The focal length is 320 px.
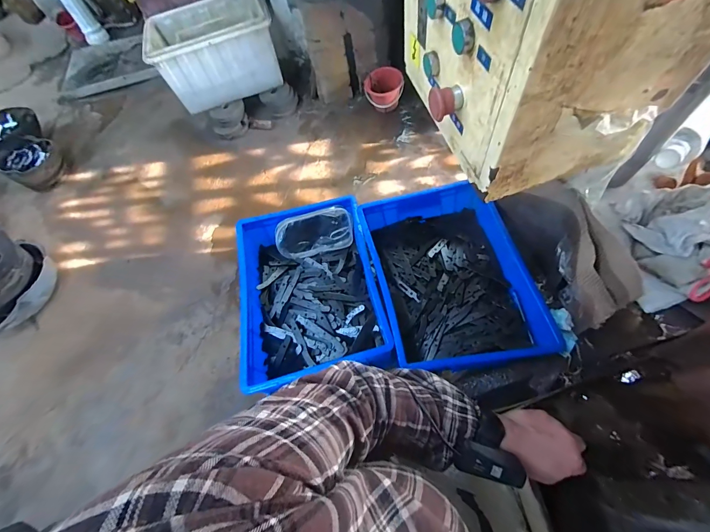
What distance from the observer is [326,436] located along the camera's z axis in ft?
0.846

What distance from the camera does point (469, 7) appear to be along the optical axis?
11.98 inches

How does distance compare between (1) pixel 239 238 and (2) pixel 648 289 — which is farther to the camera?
(1) pixel 239 238

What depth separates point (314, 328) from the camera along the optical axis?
2.269 feet

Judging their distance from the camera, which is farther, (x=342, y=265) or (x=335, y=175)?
(x=335, y=175)

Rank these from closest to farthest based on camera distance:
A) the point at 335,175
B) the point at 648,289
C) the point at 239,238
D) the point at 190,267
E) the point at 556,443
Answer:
1. the point at 556,443
2. the point at 648,289
3. the point at 239,238
4. the point at 190,267
5. the point at 335,175

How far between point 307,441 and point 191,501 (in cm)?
9.4

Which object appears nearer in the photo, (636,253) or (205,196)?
(636,253)

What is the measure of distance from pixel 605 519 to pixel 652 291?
1.204 ft

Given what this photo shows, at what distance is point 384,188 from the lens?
1.702 metres

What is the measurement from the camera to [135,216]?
1826mm

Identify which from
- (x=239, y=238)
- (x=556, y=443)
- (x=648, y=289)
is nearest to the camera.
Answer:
(x=556, y=443)

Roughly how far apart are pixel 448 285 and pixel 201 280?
131.9cm

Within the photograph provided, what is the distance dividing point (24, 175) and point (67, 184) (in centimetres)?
19.0

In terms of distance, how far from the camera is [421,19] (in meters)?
0.405

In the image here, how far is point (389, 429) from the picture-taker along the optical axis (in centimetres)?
35.0

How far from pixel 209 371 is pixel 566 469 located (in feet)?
4.694

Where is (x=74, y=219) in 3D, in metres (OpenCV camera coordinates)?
(-1.530, -0.254, 1.743)

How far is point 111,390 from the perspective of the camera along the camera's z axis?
1390mm

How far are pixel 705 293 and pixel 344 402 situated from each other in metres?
0.498

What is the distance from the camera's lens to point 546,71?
257 millimetres

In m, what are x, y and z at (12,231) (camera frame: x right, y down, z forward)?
(-2.043, -0.207, 1.907)

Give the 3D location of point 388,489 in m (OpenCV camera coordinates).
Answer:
(0.025, 0.169, 0.242)
